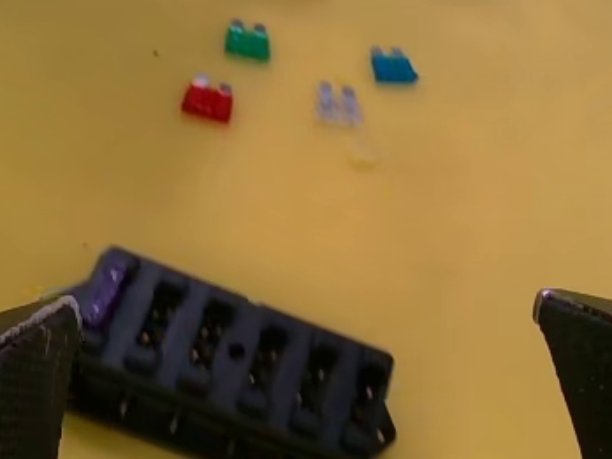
- Work out whether the purple fuse at pixel (x=99, y=298) or the surface at (x=146, y=145) is the more distant one.
A. the surface at (x=146, y=145)
B. the purple fuse at pixel (x=99, y=298)
- A
- The surface at (x=185, y=87) is how far from the camera?
A. 25.2 centimetres
B. 11.5 centimetres
C. 55.2 centimetres
- A
- Please compute the straight-line distance between the surface at (x=146, y=145) and the purple fuse at pixel (x=99, y=298).
A. 7.4 centimetres
B. 12.9 centimetres
- A
- Is the surface at (x=132, y=301) or the surface at (x=164, y=189) the nearer one?
A. the surface at (x=164, y=189)
B. the surface at (x=132, y=301)
- B
- Guess how far the surface at (x=391, y=173) is from the lens.
A. 182.7 centimetres
B. 95.3 centimetres
C. 49.7 centimetres
D. 26.0 centimetres
- D
- Report the depth value at the surface at (x=208, y=444).
A. 30.6 centimetres
B. 18.7 centimetres
- B
